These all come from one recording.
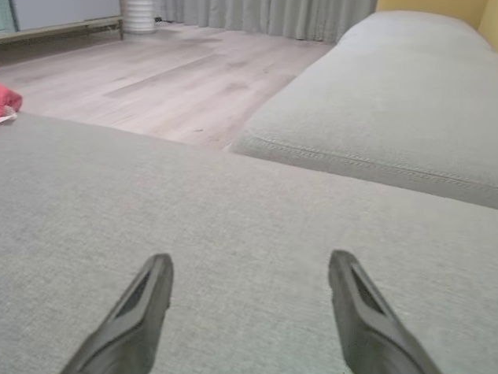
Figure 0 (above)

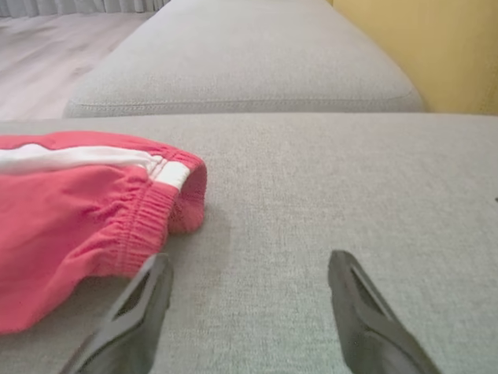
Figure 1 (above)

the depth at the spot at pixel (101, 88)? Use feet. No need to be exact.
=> 2
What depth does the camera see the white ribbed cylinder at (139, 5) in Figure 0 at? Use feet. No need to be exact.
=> 10
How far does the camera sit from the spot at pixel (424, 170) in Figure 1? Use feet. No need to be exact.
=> 1
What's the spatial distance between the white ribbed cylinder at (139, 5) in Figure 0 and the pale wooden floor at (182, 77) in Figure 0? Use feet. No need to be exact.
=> 5
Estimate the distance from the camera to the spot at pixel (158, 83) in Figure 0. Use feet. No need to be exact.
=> 7
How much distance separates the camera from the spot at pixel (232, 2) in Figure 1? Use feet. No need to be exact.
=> 3
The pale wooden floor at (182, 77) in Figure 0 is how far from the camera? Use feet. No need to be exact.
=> 7
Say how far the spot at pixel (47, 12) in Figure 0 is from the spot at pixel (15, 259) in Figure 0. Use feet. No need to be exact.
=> 8
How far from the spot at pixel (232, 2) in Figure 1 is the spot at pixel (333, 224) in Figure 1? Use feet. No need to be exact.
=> 3
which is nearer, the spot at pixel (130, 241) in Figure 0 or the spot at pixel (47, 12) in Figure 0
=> spot at pixel (130, 241) in Figure 0
